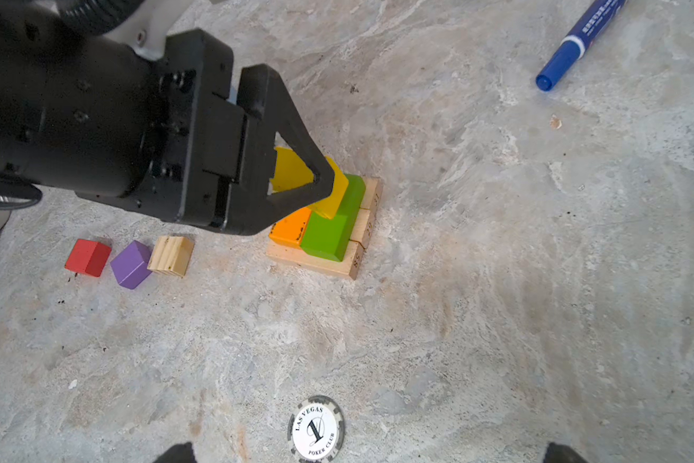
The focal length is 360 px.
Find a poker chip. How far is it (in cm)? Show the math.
Pixel: (316, 430)
Edges: (287, 430), (344, 430)
Apparent size = 344 - 287 = 57 px
Physical size ≈ 4.0 cm
Depth = focal length * physical size / apparent size = 360 * 4.0 / 57 = 25.3 cm
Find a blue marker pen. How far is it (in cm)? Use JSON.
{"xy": [602, 11], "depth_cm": 26.6}
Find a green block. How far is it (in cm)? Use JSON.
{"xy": [326, 234], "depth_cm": 25.6}
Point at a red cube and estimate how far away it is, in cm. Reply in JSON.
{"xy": [90, 254], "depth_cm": 34.0}
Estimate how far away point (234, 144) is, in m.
0.141
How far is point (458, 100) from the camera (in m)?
0.298
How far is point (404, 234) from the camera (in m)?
0.271
